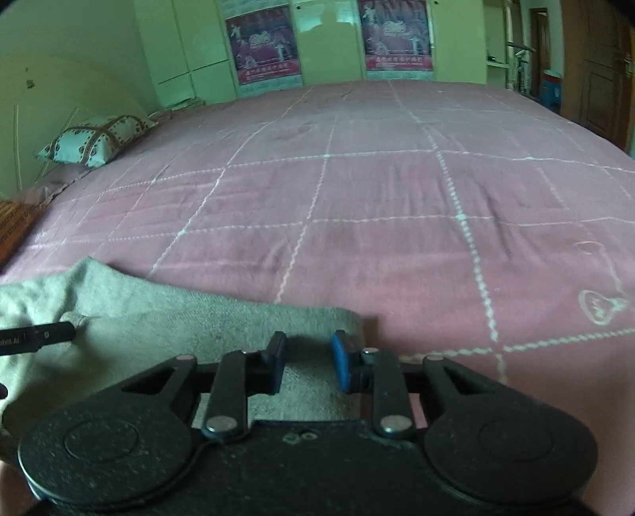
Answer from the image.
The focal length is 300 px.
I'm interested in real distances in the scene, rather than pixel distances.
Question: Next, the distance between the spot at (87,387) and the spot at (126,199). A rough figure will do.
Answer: 370 mm

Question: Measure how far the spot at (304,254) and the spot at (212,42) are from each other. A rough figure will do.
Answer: 1804 mm

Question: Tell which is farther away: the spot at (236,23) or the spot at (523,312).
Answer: the spot at (236,23)

